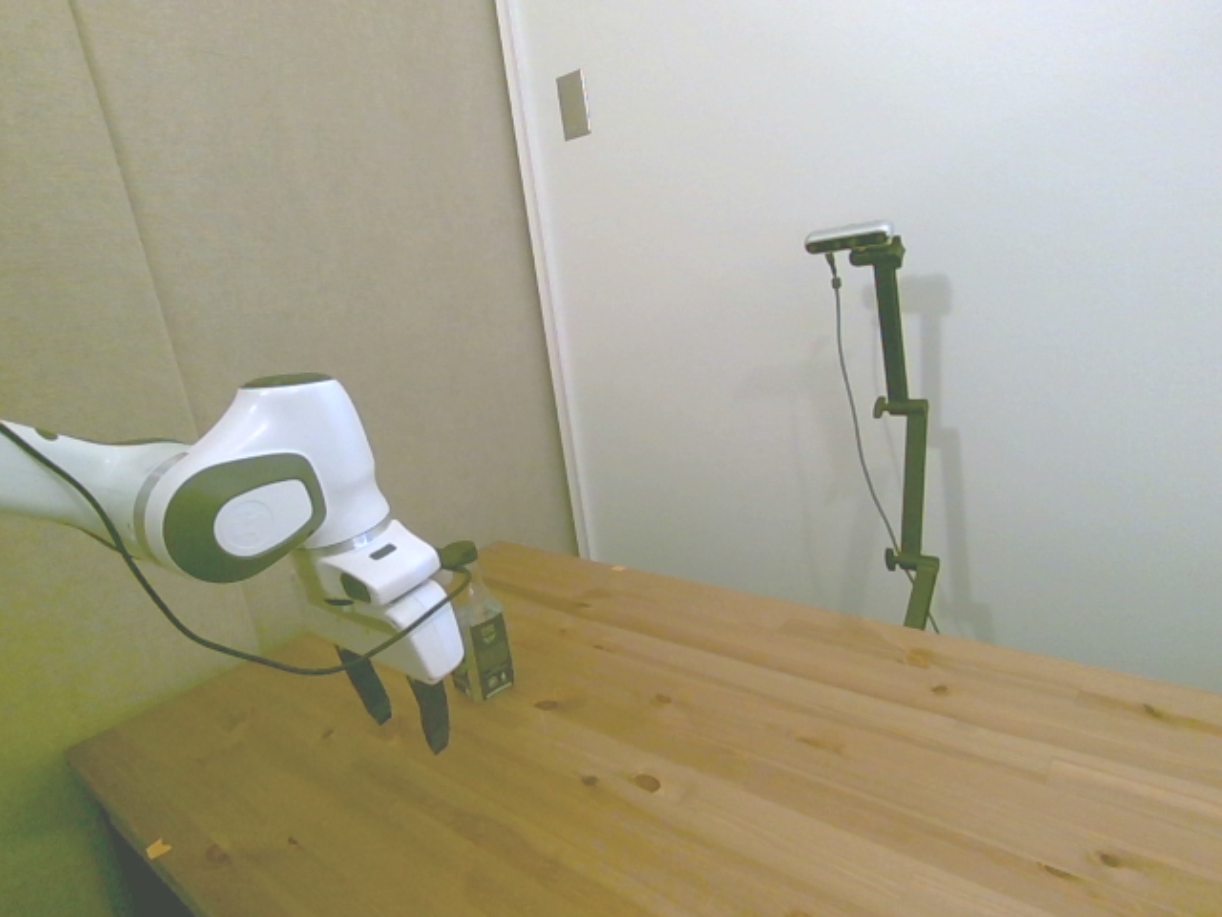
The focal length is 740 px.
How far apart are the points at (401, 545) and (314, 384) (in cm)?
14.5
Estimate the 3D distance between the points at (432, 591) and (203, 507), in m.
0.181
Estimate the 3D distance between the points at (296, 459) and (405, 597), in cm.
13.6
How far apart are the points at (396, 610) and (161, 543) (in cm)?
16.8
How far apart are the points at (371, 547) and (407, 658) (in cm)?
9.5
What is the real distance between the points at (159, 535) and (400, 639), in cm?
19.2
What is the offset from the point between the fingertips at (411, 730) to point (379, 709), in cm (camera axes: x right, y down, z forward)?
-3.6, -1.4, 1.8
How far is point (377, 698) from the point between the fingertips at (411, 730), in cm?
4.8
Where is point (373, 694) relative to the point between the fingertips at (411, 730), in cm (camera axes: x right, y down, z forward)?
-4.0, -3.0, 1.2
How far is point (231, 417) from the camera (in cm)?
54.9
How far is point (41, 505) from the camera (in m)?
0.520
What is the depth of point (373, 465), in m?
0.610
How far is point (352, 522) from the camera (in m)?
0.593
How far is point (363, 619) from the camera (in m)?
0.636
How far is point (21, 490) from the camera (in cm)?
50.8
